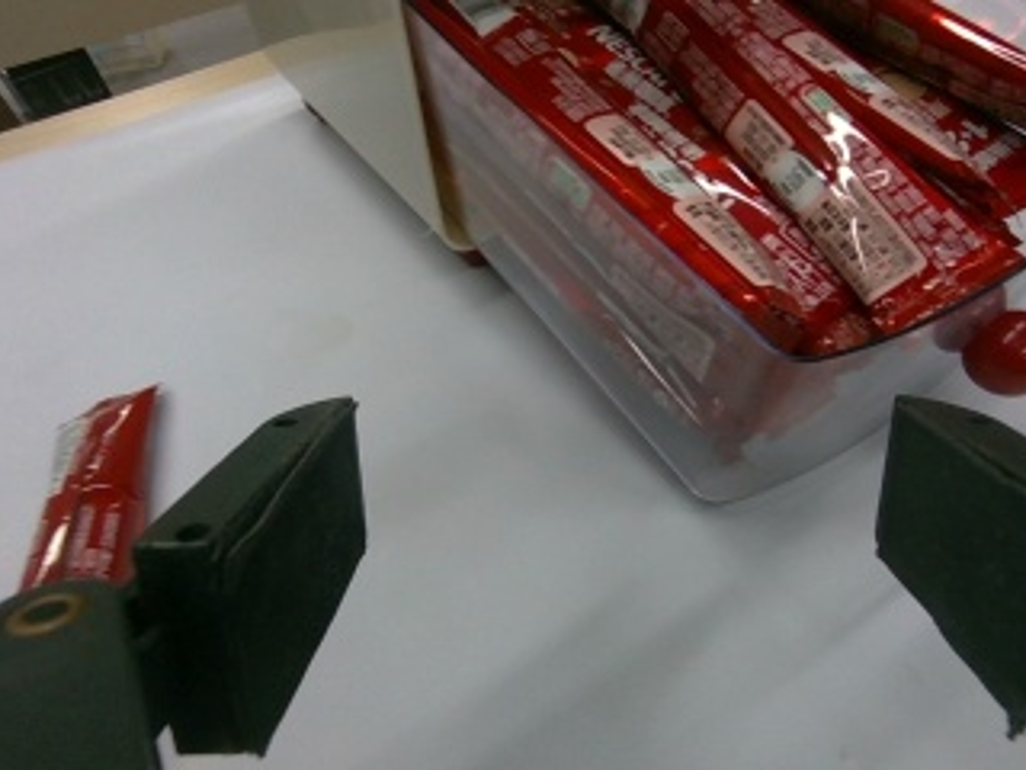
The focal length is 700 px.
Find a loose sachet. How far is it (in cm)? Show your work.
Location: (88, 486)
Edge pixels: (56, 478), (145, 503)
Size in pixels = √((145 - 56)² + (503 - 478)²) = 92 px
Actual size ≈ 2.1 cm
Distance from the camera = focal length × actual size / size in pixels = 700 × 2.1 / 92 = 16.0 cm
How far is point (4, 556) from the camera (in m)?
0.158
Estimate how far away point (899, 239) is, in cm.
13.4
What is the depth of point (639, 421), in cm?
15.6
